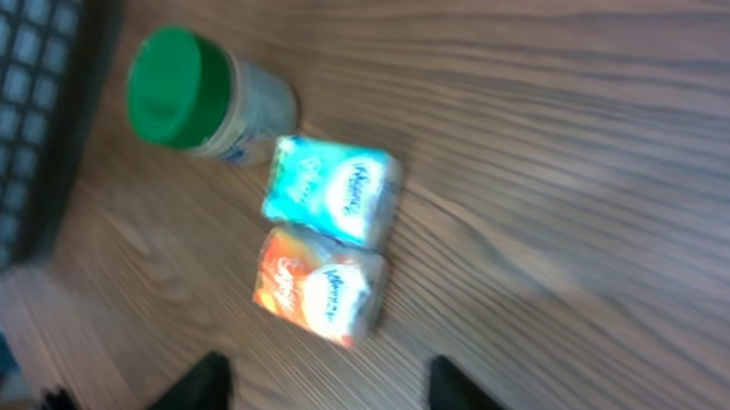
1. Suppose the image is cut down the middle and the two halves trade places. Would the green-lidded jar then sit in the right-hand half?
Yes
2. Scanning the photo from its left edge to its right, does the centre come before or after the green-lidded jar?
After
